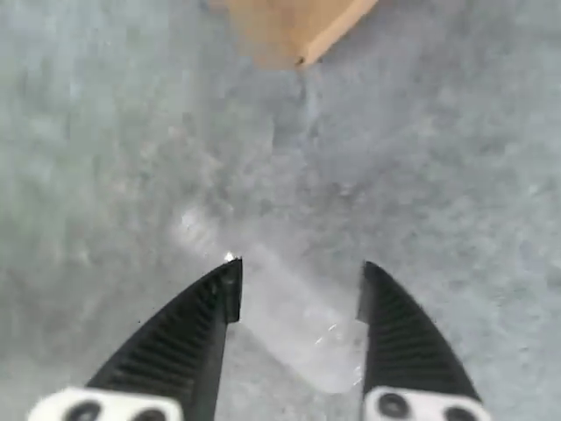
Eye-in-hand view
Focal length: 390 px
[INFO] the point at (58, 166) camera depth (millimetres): 167
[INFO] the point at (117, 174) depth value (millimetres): 173
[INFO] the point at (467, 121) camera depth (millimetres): 199
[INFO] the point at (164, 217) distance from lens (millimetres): 184
